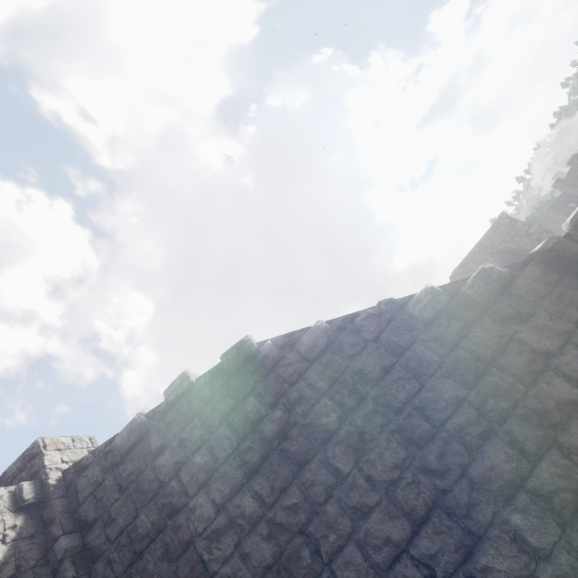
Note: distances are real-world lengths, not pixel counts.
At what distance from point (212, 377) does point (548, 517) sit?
488 cm

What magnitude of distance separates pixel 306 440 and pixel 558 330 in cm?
385

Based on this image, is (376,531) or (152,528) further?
(152,528)

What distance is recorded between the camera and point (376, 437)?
4070 mm

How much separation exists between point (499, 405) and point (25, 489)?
7.70 metres

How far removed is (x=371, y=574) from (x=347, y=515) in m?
0.61

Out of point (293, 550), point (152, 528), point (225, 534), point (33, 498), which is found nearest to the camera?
point (293, 550)

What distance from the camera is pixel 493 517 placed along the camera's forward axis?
11.0 feet

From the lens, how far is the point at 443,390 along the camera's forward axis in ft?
13.4

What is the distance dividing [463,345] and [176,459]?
195 inches

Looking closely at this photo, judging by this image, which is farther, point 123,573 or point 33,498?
point 33,498

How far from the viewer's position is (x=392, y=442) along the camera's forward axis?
398 centimetres

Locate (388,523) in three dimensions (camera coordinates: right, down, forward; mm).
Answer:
(1246, 2927, 3609)

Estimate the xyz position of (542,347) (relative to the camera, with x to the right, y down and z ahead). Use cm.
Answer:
(346, 79, 394)

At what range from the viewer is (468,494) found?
350 cm

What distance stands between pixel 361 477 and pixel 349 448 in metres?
0.36

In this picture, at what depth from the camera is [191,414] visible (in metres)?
5.14

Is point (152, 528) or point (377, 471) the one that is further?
point (152, 528)

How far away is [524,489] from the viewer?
337 centimetres

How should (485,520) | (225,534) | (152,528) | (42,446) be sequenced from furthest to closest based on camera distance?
1. (42,446)
2. (152,528)
3. (225,534)
4. (485,520)

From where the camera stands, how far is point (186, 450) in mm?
4895

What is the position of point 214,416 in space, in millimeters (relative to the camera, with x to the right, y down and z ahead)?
(-1285, 2204, 4984)

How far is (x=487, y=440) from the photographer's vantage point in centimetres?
368
